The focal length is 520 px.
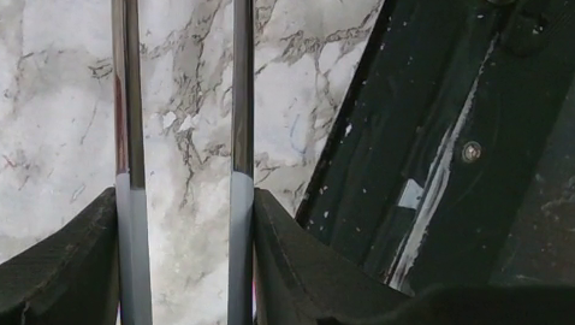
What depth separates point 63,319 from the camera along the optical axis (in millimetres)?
77

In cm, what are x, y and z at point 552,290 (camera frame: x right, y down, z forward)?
(1.8, 0.9, 3.9)

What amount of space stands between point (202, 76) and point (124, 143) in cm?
13.7

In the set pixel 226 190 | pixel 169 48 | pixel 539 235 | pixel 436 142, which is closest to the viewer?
pixel 169 48

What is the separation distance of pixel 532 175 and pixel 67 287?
0.306 metres

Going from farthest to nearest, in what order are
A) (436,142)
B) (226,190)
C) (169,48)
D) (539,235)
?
(539,235)
(436,142)
(226,190)
(169,48)

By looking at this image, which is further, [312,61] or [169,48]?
[312,61]

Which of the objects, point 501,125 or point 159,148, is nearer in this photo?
point 159,148

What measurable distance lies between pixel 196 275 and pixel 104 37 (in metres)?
0.132

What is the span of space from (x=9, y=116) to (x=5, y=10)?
5.0cm

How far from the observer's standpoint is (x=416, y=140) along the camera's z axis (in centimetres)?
30.4

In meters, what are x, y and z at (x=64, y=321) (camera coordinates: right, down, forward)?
(-0.034, 0.025, 0.077)

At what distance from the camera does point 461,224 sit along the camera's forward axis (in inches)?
12.61

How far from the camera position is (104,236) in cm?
10.7

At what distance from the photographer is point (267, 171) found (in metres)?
0.280

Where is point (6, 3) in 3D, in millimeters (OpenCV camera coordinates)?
(-130, -74, 223)

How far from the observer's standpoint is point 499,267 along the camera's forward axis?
33.5cm

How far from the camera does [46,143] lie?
0.240 metres

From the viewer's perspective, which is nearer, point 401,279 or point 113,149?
point 113,149

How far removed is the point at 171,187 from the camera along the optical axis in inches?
10.40

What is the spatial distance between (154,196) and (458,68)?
0.597ft

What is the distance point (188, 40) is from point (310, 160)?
9.2 centimetres

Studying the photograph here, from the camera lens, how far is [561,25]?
315 millimetres
